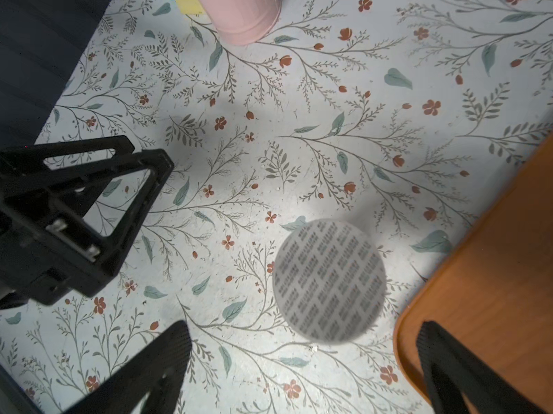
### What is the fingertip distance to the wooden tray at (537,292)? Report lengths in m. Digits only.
0.204

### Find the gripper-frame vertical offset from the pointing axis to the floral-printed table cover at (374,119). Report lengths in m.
up by 0.052

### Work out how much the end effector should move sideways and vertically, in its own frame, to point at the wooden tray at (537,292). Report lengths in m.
right by 0.182, then down by 0.054

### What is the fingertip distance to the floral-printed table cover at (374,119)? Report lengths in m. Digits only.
0.210

